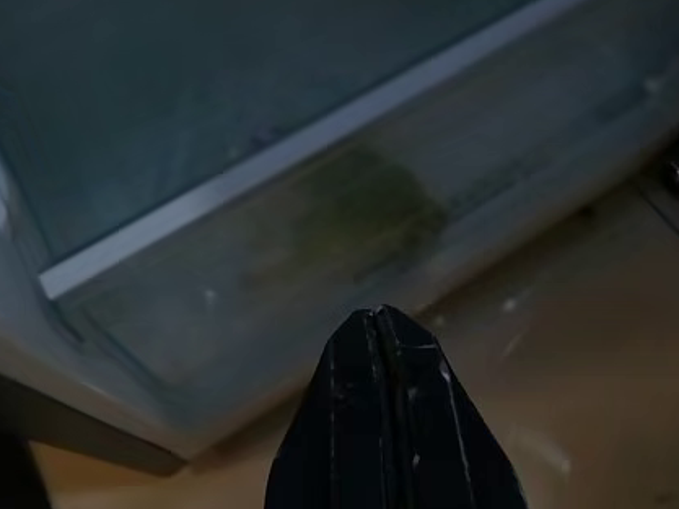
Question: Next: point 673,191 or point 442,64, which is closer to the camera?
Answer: point 442,64

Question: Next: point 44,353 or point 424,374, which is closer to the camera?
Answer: point 424,374

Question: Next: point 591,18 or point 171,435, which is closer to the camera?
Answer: point 591,18

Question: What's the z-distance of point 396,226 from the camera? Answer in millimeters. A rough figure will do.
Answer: 415 millimetres

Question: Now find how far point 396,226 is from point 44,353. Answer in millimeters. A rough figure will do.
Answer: 222 millimetres

